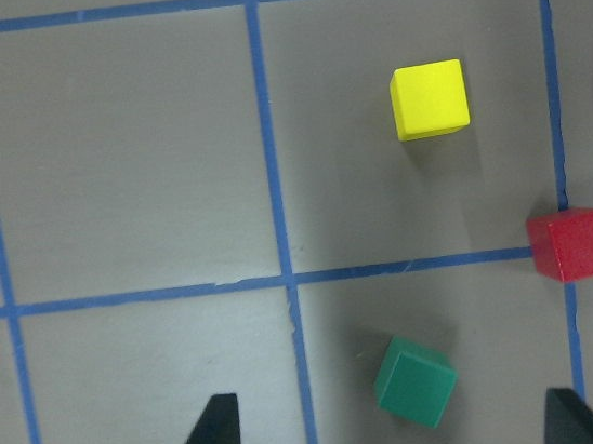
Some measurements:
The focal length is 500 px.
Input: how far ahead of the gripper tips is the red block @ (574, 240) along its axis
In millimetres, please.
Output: 228 millimetres.
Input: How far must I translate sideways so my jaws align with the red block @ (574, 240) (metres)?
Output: Right by 0.16 metres.
